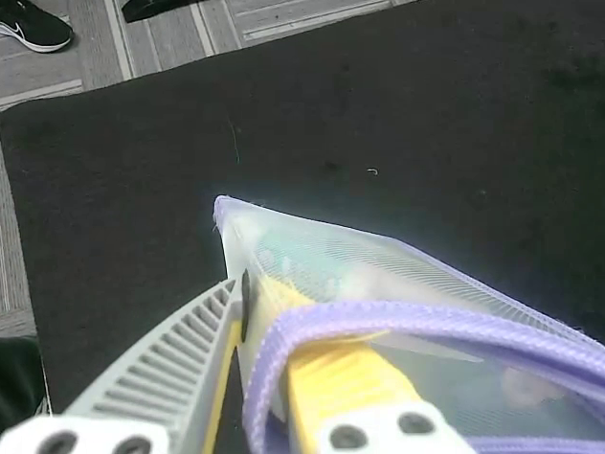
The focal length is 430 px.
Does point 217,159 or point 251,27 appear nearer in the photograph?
point 217,159

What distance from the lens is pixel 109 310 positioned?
287 millimetres

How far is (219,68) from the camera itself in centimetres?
35.6

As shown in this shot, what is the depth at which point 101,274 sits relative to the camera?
295 millimetres

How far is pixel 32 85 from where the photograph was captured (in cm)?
109.6

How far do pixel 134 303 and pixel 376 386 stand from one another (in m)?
0.237

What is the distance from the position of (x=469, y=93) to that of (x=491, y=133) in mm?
39

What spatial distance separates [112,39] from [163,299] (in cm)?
108.6

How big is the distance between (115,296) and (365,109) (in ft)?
0.758

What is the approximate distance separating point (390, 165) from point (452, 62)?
11.3 cm

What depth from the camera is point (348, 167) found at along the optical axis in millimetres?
328

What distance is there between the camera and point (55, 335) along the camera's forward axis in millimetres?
280

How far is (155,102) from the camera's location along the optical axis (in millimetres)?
343

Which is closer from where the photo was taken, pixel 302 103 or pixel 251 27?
pixel 302 103

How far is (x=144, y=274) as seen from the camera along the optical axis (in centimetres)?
29.6

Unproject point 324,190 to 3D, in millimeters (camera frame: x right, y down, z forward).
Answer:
(16, -27, 320)

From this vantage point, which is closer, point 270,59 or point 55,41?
point 270,59

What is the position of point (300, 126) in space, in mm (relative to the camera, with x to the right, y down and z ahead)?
(-2, -78, 339)

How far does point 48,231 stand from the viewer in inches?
12.00

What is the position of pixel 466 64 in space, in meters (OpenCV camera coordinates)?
(0.136, -0.134, 0.364)

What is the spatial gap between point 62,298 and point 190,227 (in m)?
0.095
